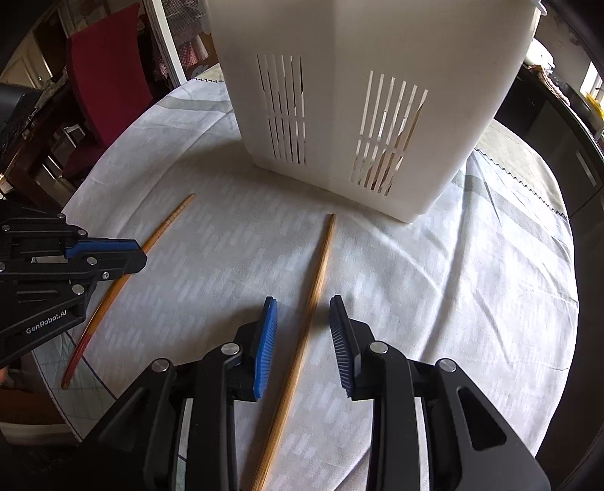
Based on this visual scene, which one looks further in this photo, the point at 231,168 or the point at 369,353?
the point at 231,168

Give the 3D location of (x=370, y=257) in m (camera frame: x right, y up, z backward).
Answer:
(0.044, -0.005, -0.140)

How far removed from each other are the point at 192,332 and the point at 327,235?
0.344ft

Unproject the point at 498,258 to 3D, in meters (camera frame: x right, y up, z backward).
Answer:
(0.157, -0.007, -0.134)

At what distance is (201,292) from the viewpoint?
136mm

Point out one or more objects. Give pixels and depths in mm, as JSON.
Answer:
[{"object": "plain chopstick", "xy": [319, 272], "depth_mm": 135}, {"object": "white slotted utensil holder", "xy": [340, 94], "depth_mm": 85}]

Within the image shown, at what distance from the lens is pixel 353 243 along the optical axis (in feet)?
0.473

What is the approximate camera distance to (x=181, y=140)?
197 mm

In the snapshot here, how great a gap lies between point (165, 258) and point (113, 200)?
0.356ft

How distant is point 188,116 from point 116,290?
20.2 centimetres

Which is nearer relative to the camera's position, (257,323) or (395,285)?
(257,323)

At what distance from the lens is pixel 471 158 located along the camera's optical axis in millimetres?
176

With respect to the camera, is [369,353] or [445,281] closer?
[369,353]

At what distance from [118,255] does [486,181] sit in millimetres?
310

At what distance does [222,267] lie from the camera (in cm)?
14.2

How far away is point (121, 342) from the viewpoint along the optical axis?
121 millimetres

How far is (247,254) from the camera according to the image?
0.145 meters

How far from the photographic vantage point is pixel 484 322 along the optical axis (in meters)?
0.117
